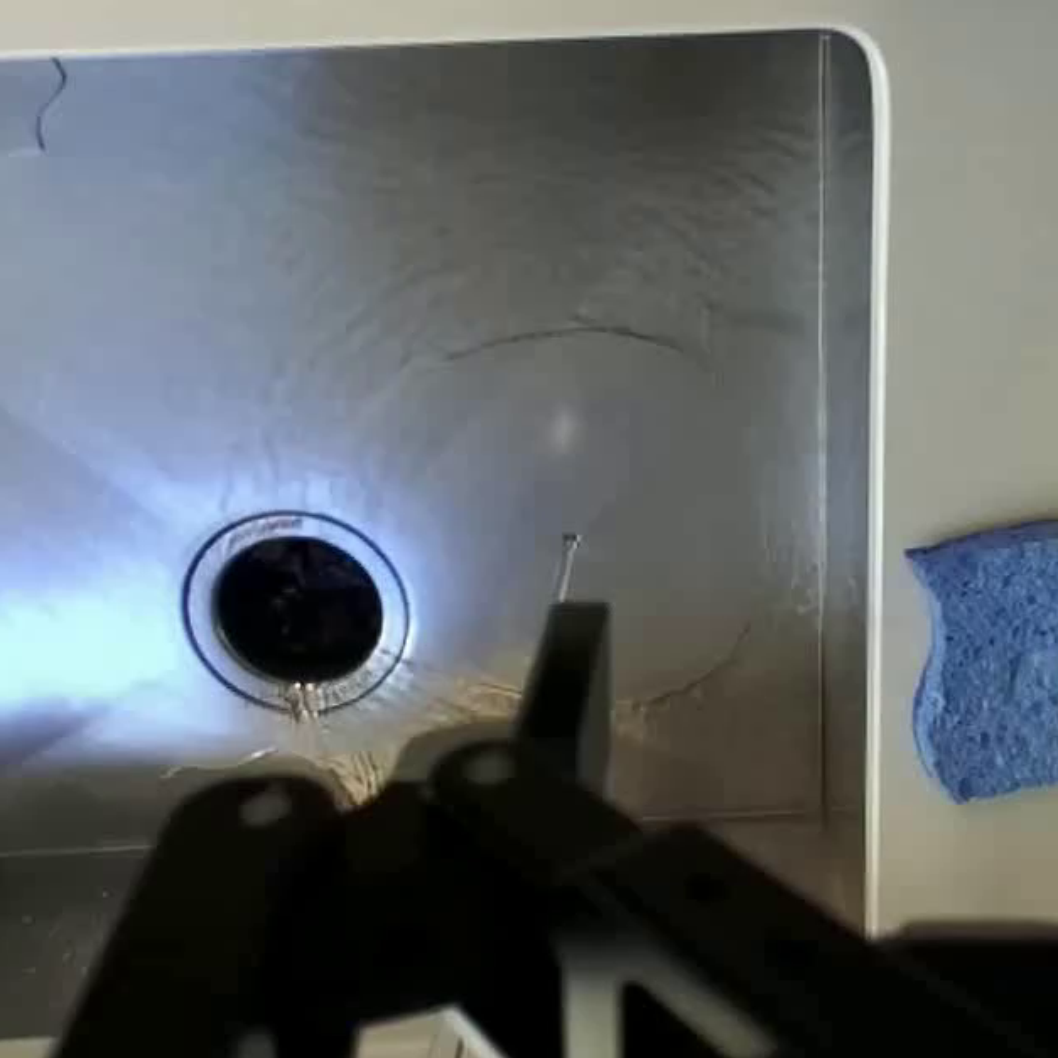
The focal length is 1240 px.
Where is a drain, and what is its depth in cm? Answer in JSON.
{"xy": [296, 594], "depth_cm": 65.4}
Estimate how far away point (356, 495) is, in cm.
63.6
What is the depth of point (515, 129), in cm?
57.6
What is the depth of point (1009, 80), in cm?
41.9
